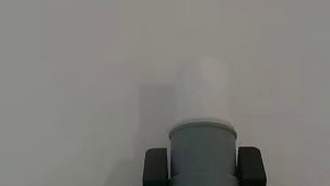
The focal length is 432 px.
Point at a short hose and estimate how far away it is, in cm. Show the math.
Location: (202, 181)
Opposite edges: (170, 156), (235, 155)
Size in the image = sqrt((235 - 170)^2 + (156 - 155)^2) = 65 px
True size ≈ 2.4 cm
Depth = focal length * true size / size in the image = 432 * 2.4 / 65 = 16.0 cm
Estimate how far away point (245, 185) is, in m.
0.152
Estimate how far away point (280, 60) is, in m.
0.218
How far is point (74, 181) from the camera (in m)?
0.179
